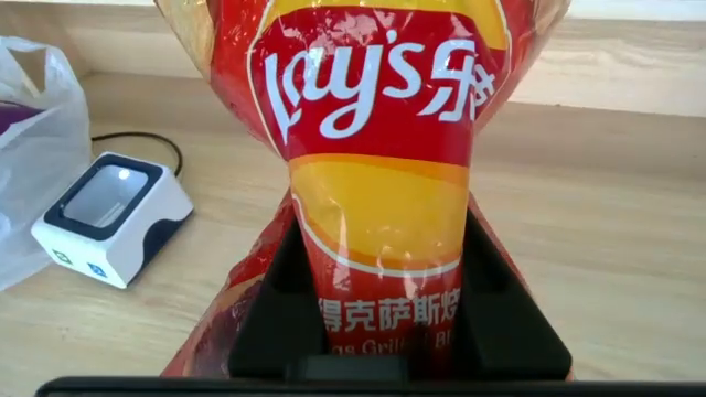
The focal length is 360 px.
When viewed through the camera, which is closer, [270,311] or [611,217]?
[270,311]

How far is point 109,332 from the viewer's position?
31.2cm

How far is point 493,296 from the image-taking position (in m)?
0.076

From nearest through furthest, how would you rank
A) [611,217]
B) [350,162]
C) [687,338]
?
[350,162] < [687,338] < [611,217]

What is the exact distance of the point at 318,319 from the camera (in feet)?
0.235

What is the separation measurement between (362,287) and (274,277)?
24 millimetres

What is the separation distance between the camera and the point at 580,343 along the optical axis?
11.61 inches

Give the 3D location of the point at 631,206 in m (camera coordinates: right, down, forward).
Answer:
(0.313, 0.009, 0.398)

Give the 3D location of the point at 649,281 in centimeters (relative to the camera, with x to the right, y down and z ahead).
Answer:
(27.9, 7.8, 33.3)

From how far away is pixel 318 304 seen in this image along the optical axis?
0.245 feet

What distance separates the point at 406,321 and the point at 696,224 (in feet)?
1.563

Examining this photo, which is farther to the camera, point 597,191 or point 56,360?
point 597,191

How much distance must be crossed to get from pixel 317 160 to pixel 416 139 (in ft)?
0.061

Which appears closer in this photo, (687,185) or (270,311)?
(270,311)

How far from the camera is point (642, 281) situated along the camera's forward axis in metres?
0.333

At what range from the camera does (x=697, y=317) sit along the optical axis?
0.307 m

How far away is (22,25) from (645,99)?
906mm

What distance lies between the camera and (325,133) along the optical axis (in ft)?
0.218

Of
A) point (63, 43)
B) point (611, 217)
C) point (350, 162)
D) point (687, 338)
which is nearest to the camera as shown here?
point (350, 162)

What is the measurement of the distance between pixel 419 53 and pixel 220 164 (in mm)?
441

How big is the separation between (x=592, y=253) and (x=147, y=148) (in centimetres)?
55.7

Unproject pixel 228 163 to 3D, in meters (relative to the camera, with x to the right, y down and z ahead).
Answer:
(-0.159, -0.045, 0.465)

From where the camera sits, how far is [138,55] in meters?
0.597
